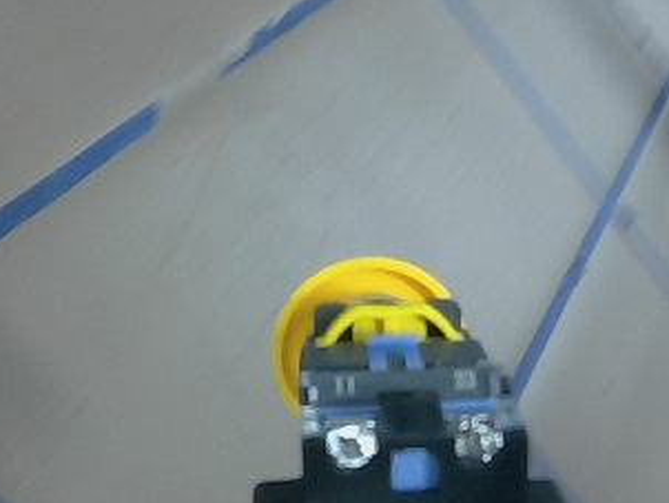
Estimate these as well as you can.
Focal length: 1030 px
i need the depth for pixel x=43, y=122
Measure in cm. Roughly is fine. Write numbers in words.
thirty-eight centimetres
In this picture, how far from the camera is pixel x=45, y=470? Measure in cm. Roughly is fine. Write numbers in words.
thirty-four centimetres
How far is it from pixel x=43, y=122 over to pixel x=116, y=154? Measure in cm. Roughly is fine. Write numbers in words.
three centimetres
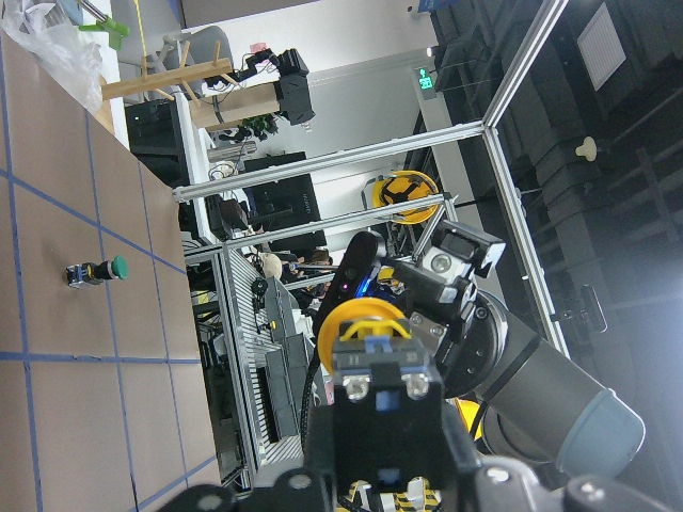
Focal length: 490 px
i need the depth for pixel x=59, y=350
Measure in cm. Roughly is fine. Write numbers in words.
sixty-eight centimetres
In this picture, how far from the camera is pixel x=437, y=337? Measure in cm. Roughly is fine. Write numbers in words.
twenty-four centimetres
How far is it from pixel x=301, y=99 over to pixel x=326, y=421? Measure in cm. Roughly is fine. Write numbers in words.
two hundred twenty-three centimetres
